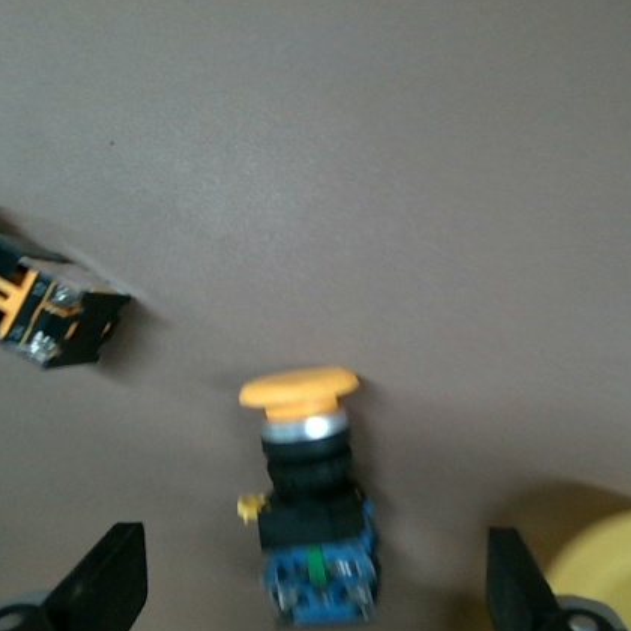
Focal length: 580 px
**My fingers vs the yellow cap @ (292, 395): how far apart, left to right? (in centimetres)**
Estimate: 1.0 cm left.

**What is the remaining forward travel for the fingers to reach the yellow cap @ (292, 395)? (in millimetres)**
About 18 mm.

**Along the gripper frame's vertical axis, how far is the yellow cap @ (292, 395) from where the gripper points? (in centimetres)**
Move the gripper 3.8 cm up.

